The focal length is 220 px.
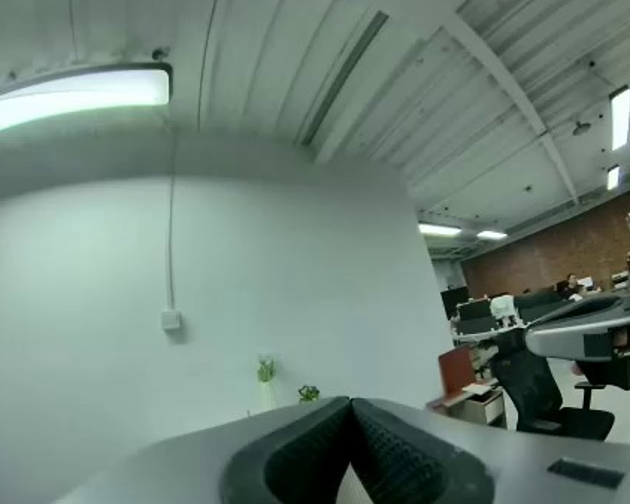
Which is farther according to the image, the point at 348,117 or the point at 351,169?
the point at 351,169

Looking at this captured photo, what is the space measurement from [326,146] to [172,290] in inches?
53.23

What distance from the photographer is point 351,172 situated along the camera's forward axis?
73.55 inches

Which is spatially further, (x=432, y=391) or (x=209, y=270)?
(x=432, y=391)

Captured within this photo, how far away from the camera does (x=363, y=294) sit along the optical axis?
56.89 inches

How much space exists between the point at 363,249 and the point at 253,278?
0.793 meters

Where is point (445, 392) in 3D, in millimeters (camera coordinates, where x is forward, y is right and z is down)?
(1361, 1013, 1093)

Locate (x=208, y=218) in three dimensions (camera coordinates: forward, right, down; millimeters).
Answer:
(1263, -608, -201)

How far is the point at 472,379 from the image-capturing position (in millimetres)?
1484

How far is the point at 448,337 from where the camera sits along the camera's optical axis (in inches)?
62.84

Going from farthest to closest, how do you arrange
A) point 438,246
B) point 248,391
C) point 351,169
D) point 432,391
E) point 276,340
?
point 438,246, point 351,169, point 432,391, point 276,340, point 248,391

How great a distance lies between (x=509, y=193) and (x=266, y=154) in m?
3.545

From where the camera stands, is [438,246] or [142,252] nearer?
[142,252]

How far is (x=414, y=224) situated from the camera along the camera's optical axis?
1939 millimetres

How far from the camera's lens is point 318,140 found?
66.60 inches

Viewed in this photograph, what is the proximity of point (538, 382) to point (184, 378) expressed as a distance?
215.9cm

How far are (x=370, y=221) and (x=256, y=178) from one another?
89.1 centimetres

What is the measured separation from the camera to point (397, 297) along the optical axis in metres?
1.543

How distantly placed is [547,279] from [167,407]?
627.4 cm

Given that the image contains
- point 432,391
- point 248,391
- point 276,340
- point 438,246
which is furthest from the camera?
point 438,246

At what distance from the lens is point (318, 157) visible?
1.702m

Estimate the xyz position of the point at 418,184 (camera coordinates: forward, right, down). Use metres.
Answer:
(2.561, 1.236, -0.863)

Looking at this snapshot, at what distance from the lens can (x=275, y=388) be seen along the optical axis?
1030 millimetres
